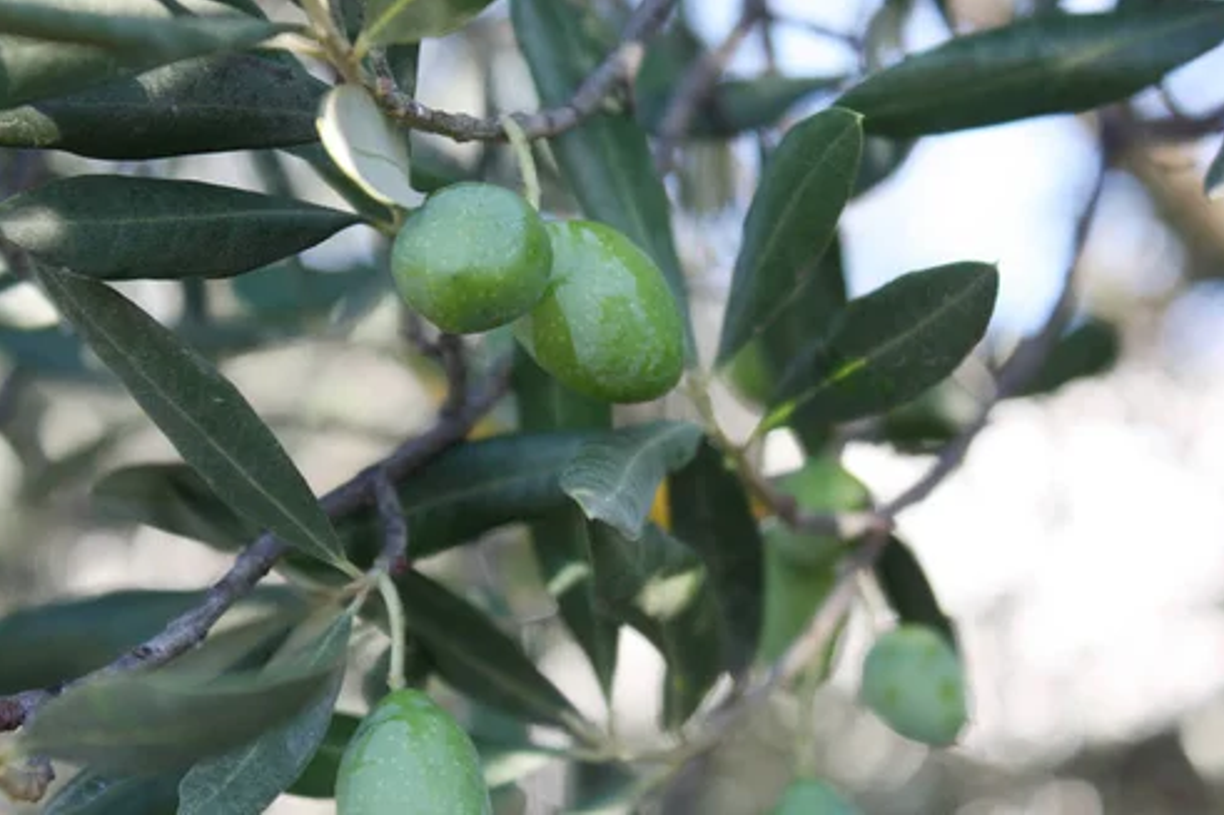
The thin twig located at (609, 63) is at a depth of 12.3 inches.
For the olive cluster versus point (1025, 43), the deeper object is point (1025, 43).
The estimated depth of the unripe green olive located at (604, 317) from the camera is 10.0 inches.
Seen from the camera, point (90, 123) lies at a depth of 9.7 inches.
